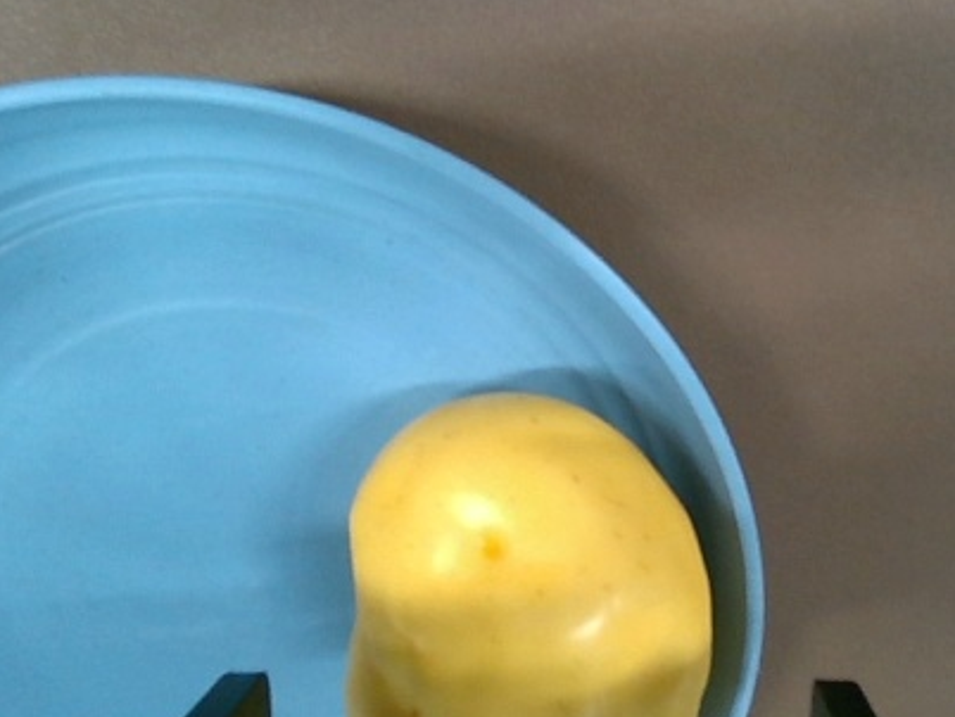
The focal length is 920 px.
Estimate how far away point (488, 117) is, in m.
0.163
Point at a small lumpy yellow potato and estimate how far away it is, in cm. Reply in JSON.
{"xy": [533, 580], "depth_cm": 14.3}
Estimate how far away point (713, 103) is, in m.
0.164
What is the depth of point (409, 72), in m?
0.160
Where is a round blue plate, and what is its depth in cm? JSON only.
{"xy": [153, 307], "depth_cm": 16.7}
